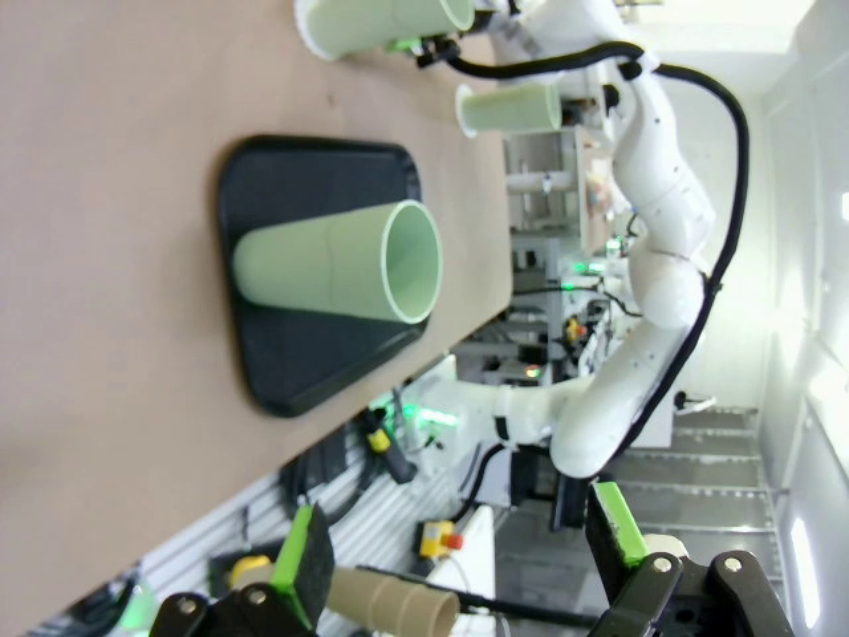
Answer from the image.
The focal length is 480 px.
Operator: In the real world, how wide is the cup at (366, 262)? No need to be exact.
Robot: 0.07 meters
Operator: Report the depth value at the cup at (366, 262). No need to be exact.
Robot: 0.31 meters
